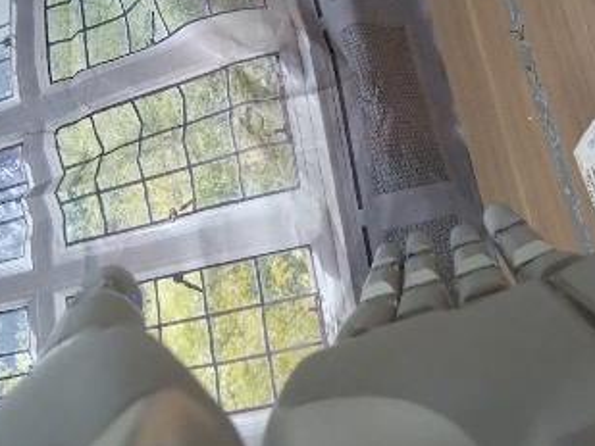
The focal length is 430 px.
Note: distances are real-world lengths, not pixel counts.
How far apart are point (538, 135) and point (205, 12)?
433mm

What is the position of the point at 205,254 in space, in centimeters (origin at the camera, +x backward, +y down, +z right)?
(-55.1, 3.6, -11.1)

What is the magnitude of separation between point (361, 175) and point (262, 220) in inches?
5.09

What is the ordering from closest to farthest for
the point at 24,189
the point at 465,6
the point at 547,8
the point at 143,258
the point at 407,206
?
the point at 547,8
the point at 465,6
the point at 407,206
the point at 143,258
the point at 24,189

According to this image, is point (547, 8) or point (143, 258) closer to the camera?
point (547, 8)

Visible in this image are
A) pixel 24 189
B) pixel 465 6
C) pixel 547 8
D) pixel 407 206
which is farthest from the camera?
pixel 24 189

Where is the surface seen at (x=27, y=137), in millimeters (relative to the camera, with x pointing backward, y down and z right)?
(-673, -116, -387)

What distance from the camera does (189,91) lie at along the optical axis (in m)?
0.572

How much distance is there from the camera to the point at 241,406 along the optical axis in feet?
1.728

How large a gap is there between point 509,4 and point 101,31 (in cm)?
55.5

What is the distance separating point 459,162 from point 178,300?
1.279ft

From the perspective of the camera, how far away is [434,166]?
0.518m

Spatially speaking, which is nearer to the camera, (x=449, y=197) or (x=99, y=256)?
(x=449, y=197)

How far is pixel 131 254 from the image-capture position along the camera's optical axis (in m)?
0.591

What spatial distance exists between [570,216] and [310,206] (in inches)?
11.80

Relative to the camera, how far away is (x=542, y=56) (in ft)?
0.835

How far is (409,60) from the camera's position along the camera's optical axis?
0.543 metres

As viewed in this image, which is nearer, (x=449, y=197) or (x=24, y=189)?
(x=449, y=197)

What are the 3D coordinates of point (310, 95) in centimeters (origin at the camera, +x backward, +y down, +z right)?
(-52.8, -14.6, 1.9)

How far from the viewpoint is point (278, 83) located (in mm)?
539

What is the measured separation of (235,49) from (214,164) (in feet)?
0.446

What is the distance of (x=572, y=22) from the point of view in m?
0.208

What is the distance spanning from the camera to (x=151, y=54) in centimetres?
59.5
